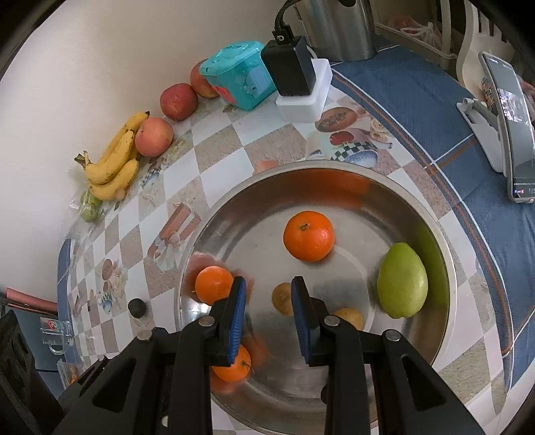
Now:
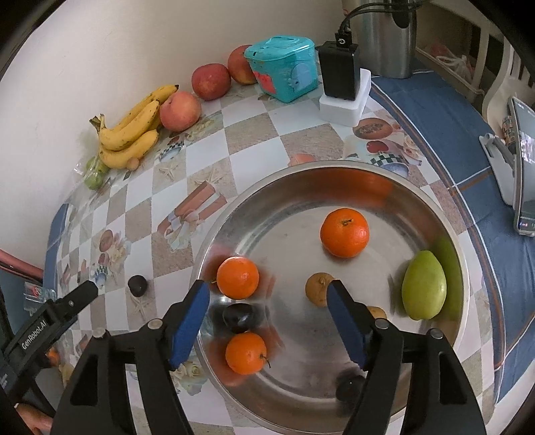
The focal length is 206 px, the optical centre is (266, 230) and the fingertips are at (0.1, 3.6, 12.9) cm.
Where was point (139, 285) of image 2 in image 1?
[138, 307]
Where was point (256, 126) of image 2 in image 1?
[223, 140]
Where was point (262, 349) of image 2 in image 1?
[245, 356]
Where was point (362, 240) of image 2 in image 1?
[324, 242]
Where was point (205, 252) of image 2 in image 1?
[183, 271]
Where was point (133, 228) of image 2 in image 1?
[128, 255]
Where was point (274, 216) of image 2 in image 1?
[242, 228]
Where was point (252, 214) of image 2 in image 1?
[222, 229]
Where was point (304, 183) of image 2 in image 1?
[265, 192]
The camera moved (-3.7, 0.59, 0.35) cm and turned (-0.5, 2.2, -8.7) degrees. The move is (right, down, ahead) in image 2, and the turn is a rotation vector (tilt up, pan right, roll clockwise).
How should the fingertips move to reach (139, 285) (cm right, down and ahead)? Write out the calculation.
Same point in image 1: (138, 307)
Lens distortion: too large to triangulate
Depth by eye: about 20.5 cm
Right of the camera: about -15.1 cm
Down from the camera: about 6.5 cm
Offset = (right, down, depth) - fingertips = (-15.1, 6.5, 20.5) - (0.1, 3.6, 12.9) = (-15.2, 2.9, 7.6) cm
Would the fingertips close on that exact spot? no
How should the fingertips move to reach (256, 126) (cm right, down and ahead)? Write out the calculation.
Same point in image 1: (223, 140)
Lens distortion: too large to triangulate
Depth by eye: about 24.9 cm
Right of the camera: about -1.3 cm
Down from the camera: about -13.8 cm
Offset = (right, down, depth) - fingertips = (-1.3, -13.8, 24.9) - (0.1, 3.6, 12.9) = (-1.4, -17.4, 12.0) cm
Would the fingertips close on that exact spot? no
